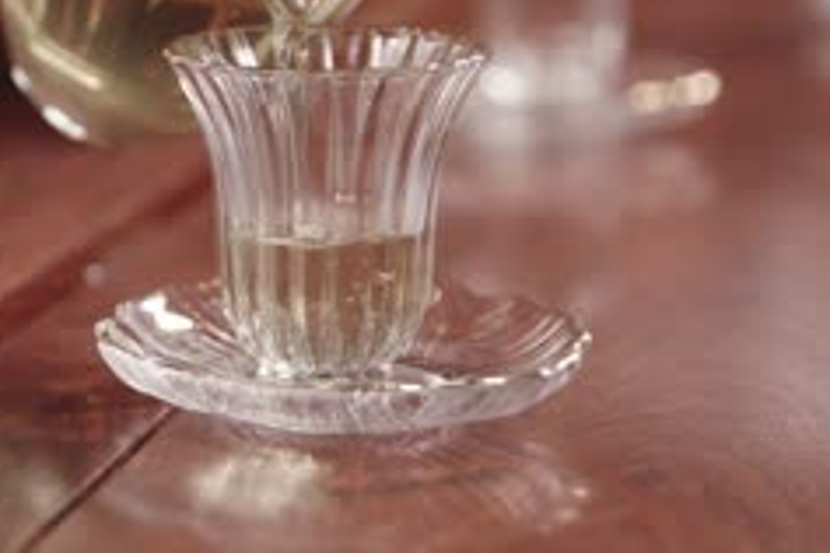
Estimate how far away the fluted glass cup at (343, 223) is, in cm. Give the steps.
Edge pixels: (324, 29), (324, 375)
Real size ≈ 6.5 cm
Apparent size = 375 - 29 = 346 px
Focal length ≈ 3990 px
Distance = focal length * real size / apparent size = 3990 * 6.5 / 346 = 75.0 cm
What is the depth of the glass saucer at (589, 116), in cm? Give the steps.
Edge pixels: (466, 105), (719, 97)
Real size ≈ 7.0 cm
Apparent size = sqrt((719 - 466)^2 + (105 - 97)^2) = 253 px
Distance = focal length * real size / apparent size = 3990 * 7.0 / 253 = 110.4 cm
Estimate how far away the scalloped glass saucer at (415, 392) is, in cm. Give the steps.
Edge pixels: (97, 349), (582, 361)
Real size ≈ 9.2 cm
Apparent size = sqrt((582 - 97)^2 + (361 - 349)^2) = 485 px
Distance = focal length * real size / apparent size = 3990 * 9.2 / 485 = 75.7 cm
